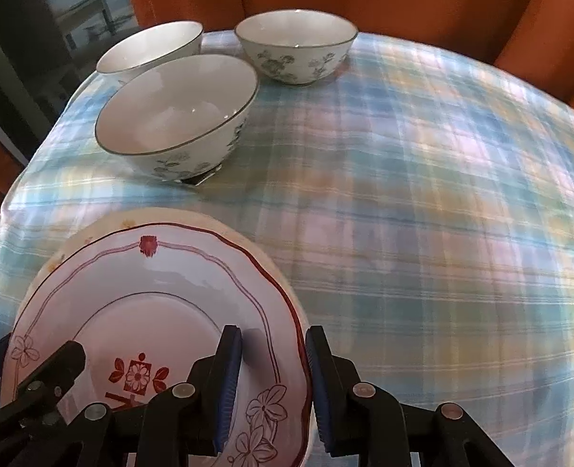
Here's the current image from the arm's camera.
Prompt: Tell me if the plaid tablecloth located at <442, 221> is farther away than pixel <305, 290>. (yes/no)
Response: yes

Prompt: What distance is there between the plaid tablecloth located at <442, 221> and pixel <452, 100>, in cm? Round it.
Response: approx. 20 cm

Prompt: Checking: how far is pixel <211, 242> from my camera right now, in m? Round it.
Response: approx. 0.13 m

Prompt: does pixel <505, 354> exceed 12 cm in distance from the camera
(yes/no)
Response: yes

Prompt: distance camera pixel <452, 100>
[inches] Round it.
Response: approx. 12 in

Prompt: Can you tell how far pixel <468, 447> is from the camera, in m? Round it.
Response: approx. 0.05 m

